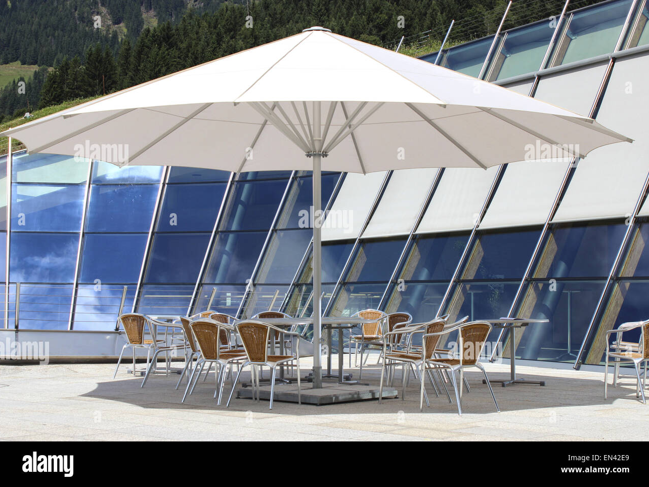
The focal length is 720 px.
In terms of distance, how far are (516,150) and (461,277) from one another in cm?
416

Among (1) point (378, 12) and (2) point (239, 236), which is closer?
(2) point (239, 236)

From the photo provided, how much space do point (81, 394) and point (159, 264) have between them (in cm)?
945

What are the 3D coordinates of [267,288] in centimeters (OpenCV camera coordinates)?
(-130, 103, 1649)

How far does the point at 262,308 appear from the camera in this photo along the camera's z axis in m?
16.2

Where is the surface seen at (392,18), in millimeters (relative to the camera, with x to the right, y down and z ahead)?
(3656, -12010, 38775)

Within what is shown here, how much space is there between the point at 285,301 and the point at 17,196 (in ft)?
24.7

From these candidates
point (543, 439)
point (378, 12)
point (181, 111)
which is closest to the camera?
point (543, 439)

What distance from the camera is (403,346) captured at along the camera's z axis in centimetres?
1046

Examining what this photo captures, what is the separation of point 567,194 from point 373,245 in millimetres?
4352

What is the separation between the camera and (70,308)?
55.8 ft

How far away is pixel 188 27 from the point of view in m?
48.9

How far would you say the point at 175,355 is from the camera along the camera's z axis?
13786 mm

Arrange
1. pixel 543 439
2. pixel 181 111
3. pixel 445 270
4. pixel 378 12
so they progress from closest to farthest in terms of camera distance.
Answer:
pixel 543 439
pixel 181 111
pixel 445 270
pixel 378 12

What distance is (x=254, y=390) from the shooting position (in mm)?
7779

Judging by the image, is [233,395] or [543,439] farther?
[233,395]

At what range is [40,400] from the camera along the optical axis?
25.2ft

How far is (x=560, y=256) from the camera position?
11.4m

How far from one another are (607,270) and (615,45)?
458 centimetres

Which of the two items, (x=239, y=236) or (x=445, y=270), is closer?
(x=445, y=270)

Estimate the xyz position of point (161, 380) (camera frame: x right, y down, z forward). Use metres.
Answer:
(-2.29, 1.92, 10.14)

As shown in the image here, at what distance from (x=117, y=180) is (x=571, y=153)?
516 inches

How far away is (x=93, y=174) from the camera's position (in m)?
18.9
